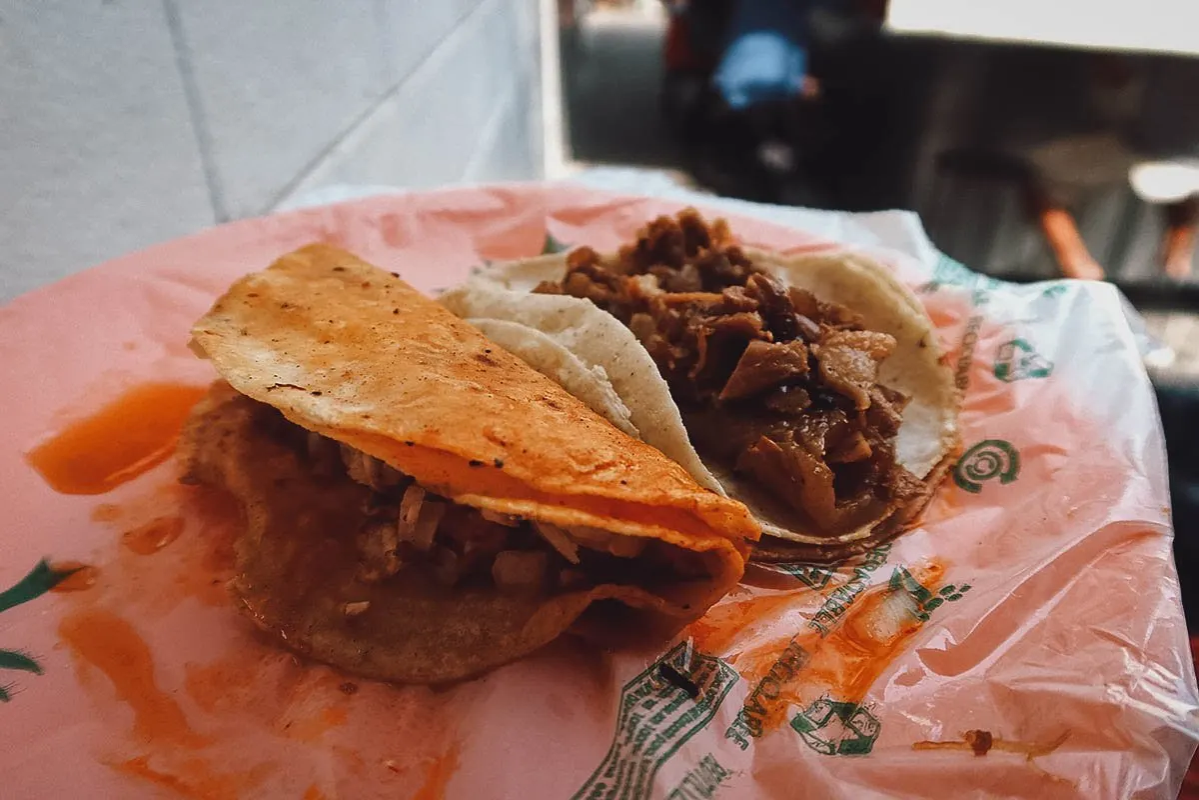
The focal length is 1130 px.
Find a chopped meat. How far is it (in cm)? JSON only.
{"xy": [759, 368], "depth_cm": 26.5}
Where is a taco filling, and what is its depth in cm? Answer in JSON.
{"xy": [472, 530], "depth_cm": 23.0}
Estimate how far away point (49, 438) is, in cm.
25.5
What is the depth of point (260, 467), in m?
0.246
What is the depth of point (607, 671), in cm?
21.4
